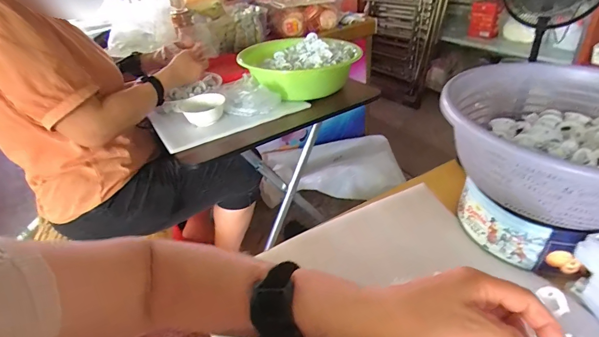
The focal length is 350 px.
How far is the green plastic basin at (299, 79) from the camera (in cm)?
99.1
